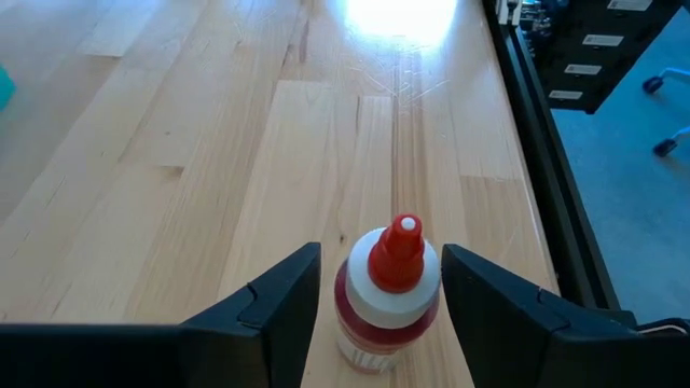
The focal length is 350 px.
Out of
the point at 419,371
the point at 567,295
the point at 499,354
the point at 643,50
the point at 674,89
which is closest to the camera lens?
the point at 499,354

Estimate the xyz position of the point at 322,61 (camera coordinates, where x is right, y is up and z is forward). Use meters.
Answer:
(-0.022, 0.119, 0.305)

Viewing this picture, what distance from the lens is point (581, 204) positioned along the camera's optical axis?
0.733 feet

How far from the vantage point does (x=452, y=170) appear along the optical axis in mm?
241

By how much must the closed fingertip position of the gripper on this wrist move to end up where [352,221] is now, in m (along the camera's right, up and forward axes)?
(-0.008, 0.004, 0.107)

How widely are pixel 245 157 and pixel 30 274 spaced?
137 mm

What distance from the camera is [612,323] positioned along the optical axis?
0.198ft

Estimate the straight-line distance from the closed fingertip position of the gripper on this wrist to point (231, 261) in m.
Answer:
0.12

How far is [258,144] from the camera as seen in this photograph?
250 millimetres

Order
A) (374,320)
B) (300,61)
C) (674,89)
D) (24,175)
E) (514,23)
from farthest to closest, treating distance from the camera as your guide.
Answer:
(674,89), (514,23), (300,61), (24,175), (374,320)

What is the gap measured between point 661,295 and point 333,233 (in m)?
1.29

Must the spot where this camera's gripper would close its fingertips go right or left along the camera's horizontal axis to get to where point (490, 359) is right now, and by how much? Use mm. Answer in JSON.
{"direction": "right", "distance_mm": 21}

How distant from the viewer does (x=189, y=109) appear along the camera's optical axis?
0.880ft

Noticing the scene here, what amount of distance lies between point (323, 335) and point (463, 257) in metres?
0.11

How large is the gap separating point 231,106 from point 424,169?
15.6 centimetres

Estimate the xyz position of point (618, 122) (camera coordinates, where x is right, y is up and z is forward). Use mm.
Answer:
(1128, 315, 1442)

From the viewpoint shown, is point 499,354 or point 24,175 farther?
point 24,175

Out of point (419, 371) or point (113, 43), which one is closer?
point (419, 371)

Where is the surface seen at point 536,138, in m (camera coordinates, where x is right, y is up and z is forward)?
(0.139, 0.044, 0.256)

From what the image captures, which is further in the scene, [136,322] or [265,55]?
[265,55]

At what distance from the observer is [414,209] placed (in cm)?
22.2

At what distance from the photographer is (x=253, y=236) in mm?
209

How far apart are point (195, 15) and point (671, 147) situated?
170.8cm

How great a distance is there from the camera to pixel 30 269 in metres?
0.20

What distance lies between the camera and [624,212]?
1195mm

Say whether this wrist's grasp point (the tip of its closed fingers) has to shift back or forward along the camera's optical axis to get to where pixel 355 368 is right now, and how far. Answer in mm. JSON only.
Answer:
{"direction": "forward", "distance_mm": 60}

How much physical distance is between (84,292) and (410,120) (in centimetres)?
23.5
